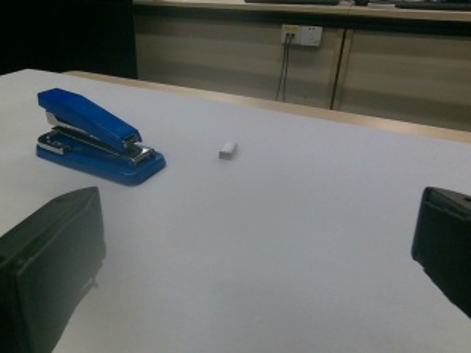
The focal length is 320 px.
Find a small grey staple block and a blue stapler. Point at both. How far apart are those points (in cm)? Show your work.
Small grey staple block: pixel (228, 150), depth ≈ 31.9 cm
Blue stapler: pixel (90, 143), depth ≈ 29.4 cm
Gap in the image plane ≈ 12.8 cm
Depth gap = 31.9 − 29.4 = 2.5 cm
Total distance = √(gap in the image plane² + depth gap²) = √(12.8² + 2.5²) = 13.0 cm
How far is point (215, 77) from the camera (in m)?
1.60
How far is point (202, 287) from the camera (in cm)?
18.5
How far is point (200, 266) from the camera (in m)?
0.20
